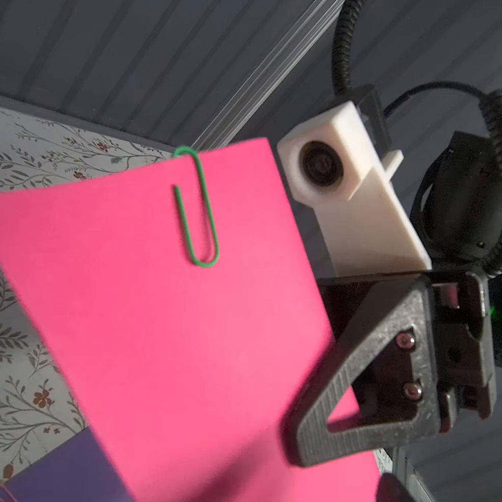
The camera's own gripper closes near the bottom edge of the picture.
<question>How far forward along the tool axis does the pink paperclip seen at (8, 497) sit relative to the gripper's fingertips?
[A] 7.7 centimetres
[B] 5.2 centimetres
[C] 11.5 centimetres</question>
<answer>[A] 7.7 centimetres</answer>
<question>Could you tell me the side and height adjustment to line the gripper up with the sheet seen at (189, 336)?
[A] 2.3 centimetres left; 4.1 centimetres up
[B] 2.3 centimetres right; 4.1 centimetres up
[C] 2.3 centimetres left; 4.1 centimetres down
[D] 2.3 centimetres right; 4.1 centimetres down</question>
<answer>[A] 2.3 centimetres left; 4.1 centimetres up</answer>
<question>my fingertips and the green paperclip seen at (196, 207): how far apart?
[A] 15.9 centimetres
[B] 3.6 centimetres
[C] 33.3 centimetres
[D] 7.6 centimetres</question>
<answer>[D] 7.6 centimetres</answer>
<question>Give me the side offset to the pink paperclip seen at (8, 497), measured from the fingertips.
[A] 17.2 centimetres left
[B] 17.2 centimetres right</question>
<answer>[A] 17.2 centimetres left</answer>
<question>How far ahead of the fingertips, in the direction they point, is the sheet seen at (189, 336)?</question>
<answer>1.0 centimetres</answer>
<question>In the end effector frame, what up/down move lines me up with the pink paperclip seen at (8, 497)?
[A] 11.6 centimetres down
[B] 11.6 centimetres up</question>
<answer>[A] 11.6 centimetres down</answer>
